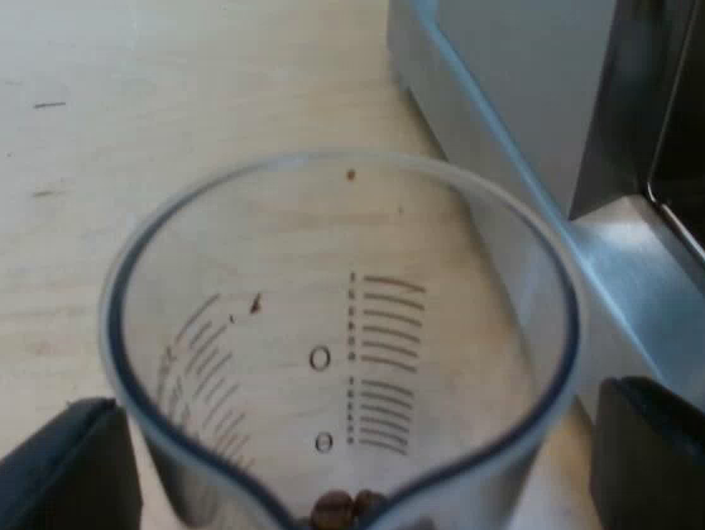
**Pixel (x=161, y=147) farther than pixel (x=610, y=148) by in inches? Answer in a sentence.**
Pixel (x=161, y=147) is more remote from the camera than pixel (x=610, y=148) by 4.7 inches.

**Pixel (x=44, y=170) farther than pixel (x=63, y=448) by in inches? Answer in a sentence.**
Pixel (x=44, y=170) is more remote from the camera than pixel (x=63, y=448) by 7.6 inches.

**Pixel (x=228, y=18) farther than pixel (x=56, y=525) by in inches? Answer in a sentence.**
Pixel (x=228, y=18) is more remote from the camera than pixel (x=56, y=525) by 11.7 inches.

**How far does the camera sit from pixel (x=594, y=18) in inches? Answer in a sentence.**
From the lens, pixel (x=594, y=18) is about 6.7 inches away.

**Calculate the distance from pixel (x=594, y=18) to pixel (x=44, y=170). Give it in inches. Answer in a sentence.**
The estimated distance from pixel (x=44, y=170) to pixel (x=594, y=18) is 8.1 inches.

